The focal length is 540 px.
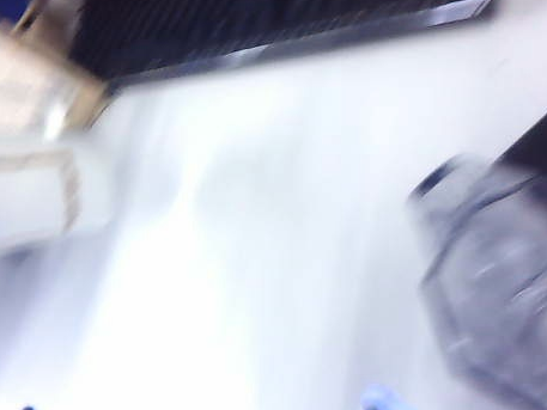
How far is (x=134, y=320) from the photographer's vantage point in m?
0.418

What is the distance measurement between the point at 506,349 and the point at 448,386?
3.4 centimetres

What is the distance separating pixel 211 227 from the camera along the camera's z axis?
40.8 cm

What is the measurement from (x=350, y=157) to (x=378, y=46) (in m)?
0.085

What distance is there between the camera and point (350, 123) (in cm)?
37.0

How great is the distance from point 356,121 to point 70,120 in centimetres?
31.1

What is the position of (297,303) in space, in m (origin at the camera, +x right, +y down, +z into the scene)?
(0.015, 0.061, 0.341)

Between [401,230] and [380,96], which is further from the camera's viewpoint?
[380,96]

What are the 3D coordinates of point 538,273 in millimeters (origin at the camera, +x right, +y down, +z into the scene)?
(128, 33, 271)

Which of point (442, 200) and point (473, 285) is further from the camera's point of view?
point (442, 200)

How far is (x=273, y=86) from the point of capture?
0.426m

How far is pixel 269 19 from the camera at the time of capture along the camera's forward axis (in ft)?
1.306

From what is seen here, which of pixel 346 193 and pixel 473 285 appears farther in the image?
pixel 346 193

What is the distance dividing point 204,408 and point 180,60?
0.281 meters

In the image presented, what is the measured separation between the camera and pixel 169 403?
1.211 ft

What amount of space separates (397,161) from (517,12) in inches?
4.42

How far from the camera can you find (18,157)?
32.3 centimetres

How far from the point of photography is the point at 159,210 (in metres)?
0.448

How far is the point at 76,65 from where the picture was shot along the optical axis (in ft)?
1.807

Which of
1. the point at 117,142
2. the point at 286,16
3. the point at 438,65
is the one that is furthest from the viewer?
the point at 117,142

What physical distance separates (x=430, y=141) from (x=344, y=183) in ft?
0.193

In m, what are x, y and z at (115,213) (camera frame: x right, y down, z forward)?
(-0.141, 0.007, 0.481)

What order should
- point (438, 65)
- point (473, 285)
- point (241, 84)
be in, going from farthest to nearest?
point (241, 84) → point (438, 65) → point (473, 285)
